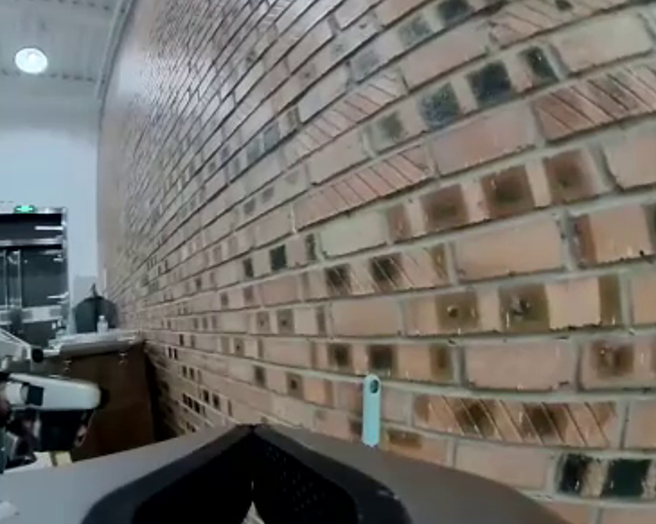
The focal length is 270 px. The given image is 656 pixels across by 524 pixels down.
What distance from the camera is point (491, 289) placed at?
286 millimetres

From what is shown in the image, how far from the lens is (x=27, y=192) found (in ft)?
9.218

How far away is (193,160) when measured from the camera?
2.488 ft

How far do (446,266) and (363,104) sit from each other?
0.827 ft

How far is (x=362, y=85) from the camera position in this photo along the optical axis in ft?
1.256

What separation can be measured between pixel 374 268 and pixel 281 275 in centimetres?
19.5

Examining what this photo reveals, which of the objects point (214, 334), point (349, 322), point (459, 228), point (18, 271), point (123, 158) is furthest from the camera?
point (18, 271)

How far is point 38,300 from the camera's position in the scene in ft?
9.154

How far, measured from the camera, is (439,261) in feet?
1.062

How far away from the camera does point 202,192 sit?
72.0 centimetres

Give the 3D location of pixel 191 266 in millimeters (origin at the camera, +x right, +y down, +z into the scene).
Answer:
(-421, 7, 773)

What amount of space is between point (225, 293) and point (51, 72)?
20.688ft

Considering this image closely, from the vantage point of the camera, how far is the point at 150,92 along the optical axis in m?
1.162

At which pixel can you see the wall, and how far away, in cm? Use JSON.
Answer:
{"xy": [502, 253], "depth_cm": 28.0}

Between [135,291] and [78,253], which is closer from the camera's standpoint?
[135,291]

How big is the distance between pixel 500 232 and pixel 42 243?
556.2 centimetres

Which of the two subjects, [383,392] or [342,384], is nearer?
[383,392]

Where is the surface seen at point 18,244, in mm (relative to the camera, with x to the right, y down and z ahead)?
(-4953, -471, 2657)
